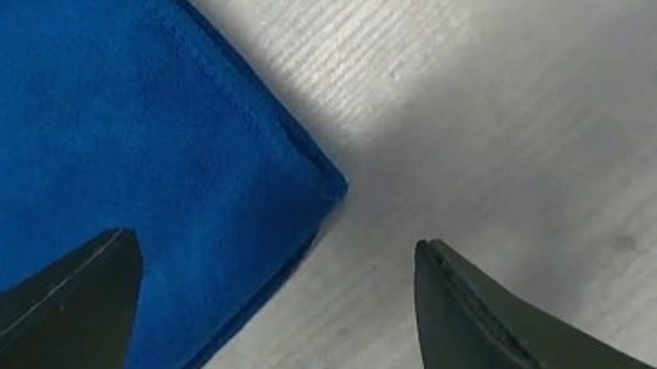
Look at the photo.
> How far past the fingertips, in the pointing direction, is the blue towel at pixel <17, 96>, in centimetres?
6.8 centimetres along the approach axis.
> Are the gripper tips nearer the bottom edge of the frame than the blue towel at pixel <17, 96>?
Yes.
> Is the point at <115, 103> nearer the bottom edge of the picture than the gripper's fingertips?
No.
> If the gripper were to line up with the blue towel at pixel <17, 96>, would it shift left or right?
Left, as far as I can tell.
